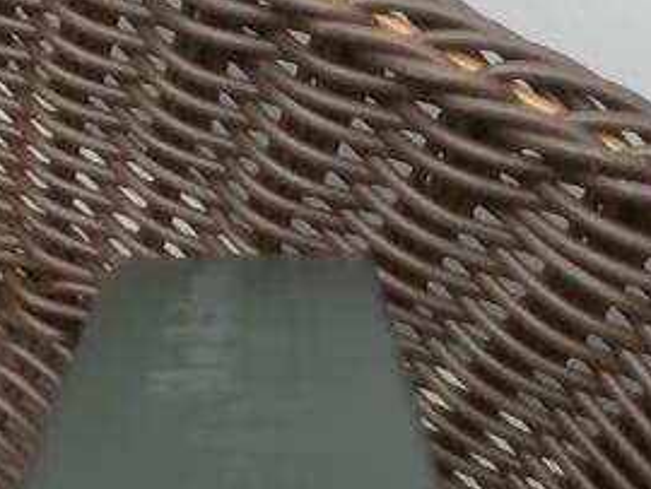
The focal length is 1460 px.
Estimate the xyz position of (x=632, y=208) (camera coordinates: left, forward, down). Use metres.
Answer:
(-0.043, 0.213, -0.005)

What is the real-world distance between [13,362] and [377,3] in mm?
108

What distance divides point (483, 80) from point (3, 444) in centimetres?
11.7

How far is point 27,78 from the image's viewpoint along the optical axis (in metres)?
0.26

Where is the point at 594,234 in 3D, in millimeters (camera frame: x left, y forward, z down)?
(-39, 218, -1)

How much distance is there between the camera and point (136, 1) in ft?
0.78

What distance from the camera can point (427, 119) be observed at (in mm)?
222

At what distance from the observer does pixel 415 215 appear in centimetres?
23.2

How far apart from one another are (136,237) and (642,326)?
0.304 ft

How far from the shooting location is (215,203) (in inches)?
9.87

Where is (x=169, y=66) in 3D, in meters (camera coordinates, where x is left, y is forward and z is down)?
(0.025, 0.241, -0.029)

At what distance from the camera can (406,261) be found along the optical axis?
0.24 metres

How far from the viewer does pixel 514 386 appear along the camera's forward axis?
0.779ft

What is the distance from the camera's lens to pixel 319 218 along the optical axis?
241 mm

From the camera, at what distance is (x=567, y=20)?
247mm

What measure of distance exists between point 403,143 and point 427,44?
0.02 metres
